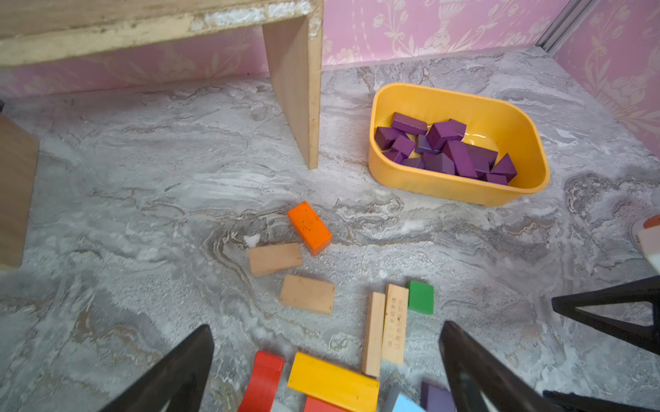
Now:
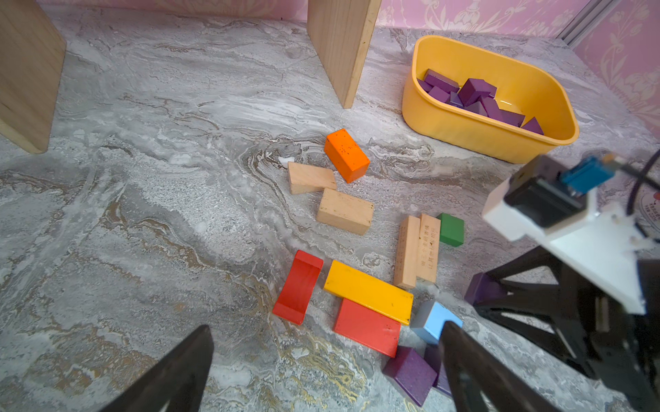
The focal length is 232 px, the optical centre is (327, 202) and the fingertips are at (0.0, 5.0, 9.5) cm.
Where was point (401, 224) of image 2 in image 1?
[369, 296]
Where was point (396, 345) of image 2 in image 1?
out of view
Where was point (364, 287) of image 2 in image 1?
[328, 381]
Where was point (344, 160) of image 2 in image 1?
[306, 237]
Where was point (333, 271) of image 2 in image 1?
[296, 365]
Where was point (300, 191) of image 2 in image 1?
[264, 274]
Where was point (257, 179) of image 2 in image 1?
[222, 265]
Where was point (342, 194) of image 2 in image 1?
[302, 278]
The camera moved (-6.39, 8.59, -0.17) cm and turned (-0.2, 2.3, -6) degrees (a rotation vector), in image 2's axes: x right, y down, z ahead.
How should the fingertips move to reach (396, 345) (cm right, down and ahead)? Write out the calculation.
In image 1: out of view, so can't triangulate
Depth by eye ≈ 21.8 cm
Right of the camera ≈ 6.5 cm
Down from the camera ≈ 12.6 cm
Offset = (right, down, depth) - fingertips = (6.5, 12.6, 21.8) - (0.0, 5.0, 9.5) = (6.5, 7.6, 12.3) cm
Between the fingers? no
